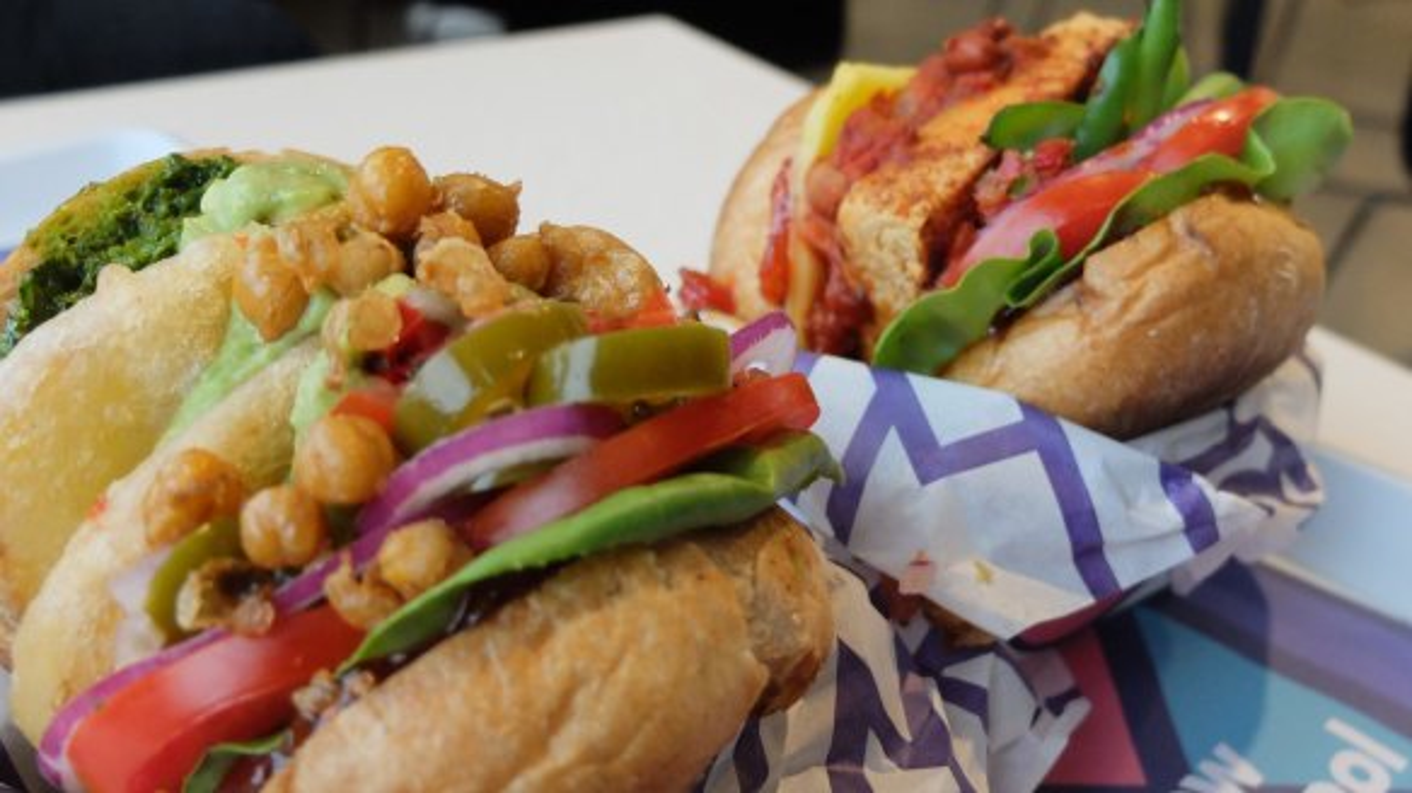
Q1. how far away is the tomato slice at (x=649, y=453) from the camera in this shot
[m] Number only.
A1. 0.350

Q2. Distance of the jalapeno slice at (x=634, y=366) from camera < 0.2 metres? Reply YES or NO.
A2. NO

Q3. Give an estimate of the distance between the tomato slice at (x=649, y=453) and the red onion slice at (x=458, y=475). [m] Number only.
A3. 0.032

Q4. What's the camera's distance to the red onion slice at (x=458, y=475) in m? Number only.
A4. 0.336

